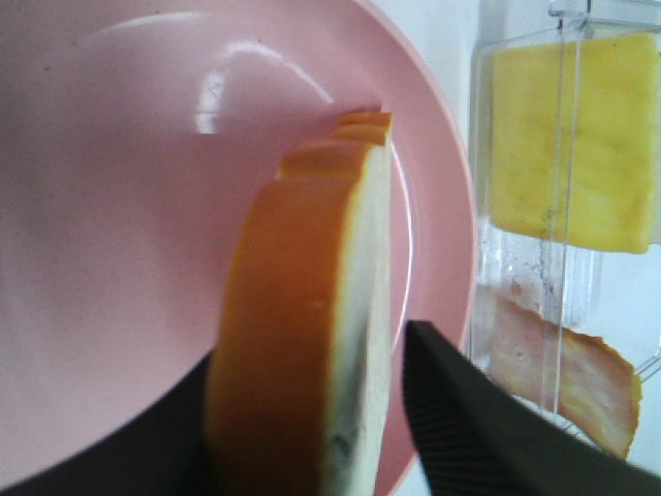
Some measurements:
The surface at (187,221) is at a depth of 16 cm.
The surface at (244,342) is at a depth of 7 cm.
The surface at (534,74) is at a depth of 21 cm.
The surface at (33,200) is at a depth of 13 cm.
The surface at (233,146) is at a depth of 16 cm.
